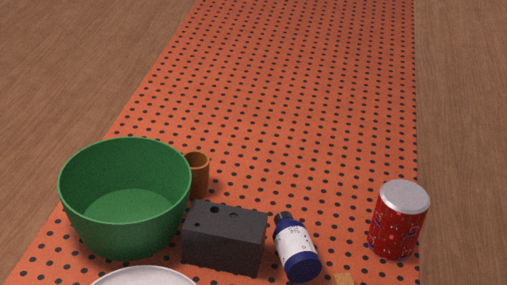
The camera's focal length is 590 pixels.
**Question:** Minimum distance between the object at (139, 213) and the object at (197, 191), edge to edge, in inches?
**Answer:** approximately 0.3 inches

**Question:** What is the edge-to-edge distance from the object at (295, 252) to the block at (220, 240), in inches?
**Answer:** approximately 0.4 inches

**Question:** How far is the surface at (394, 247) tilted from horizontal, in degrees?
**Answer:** approximately 90 deg

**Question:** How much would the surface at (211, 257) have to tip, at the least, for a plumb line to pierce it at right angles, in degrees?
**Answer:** approximately 90 deg

